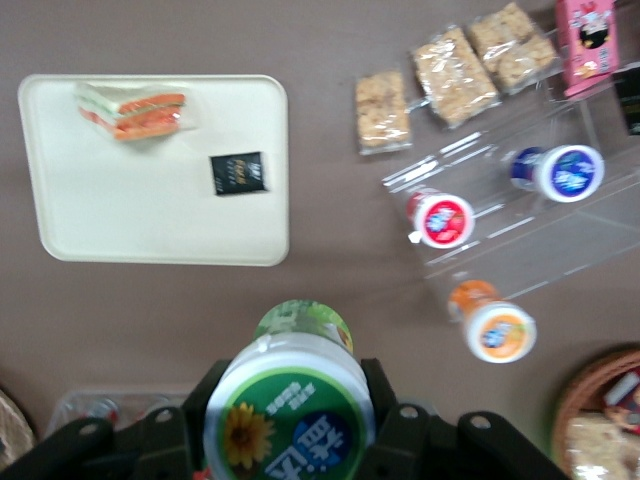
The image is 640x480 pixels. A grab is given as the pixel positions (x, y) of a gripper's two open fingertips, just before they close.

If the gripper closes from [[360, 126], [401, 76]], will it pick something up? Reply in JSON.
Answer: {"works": false, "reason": "finger_hits_object"}

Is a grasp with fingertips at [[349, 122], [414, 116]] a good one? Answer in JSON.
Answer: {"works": true}

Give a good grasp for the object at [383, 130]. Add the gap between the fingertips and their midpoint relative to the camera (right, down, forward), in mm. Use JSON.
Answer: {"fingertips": [[349, 115], [412, 108]], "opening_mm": 82, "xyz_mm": [73, -166, 498]}

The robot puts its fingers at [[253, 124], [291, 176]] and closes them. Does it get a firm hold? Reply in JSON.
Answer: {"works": false, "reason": "slips"}

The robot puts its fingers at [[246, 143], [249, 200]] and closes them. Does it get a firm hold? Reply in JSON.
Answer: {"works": true}

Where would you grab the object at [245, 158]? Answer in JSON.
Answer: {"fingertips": [[238, 146], [245, 198]]}

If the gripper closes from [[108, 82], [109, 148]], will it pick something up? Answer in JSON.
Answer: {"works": true}

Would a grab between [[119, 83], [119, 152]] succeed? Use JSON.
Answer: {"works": true}

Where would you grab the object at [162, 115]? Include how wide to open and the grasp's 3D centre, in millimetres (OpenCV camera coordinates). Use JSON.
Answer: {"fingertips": [[110, 150], [113, 77]], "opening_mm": 88, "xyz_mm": [-262, -156, 471]}

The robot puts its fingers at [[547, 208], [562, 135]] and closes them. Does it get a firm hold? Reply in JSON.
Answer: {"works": true}

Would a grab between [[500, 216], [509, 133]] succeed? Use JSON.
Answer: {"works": false, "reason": "misses"}

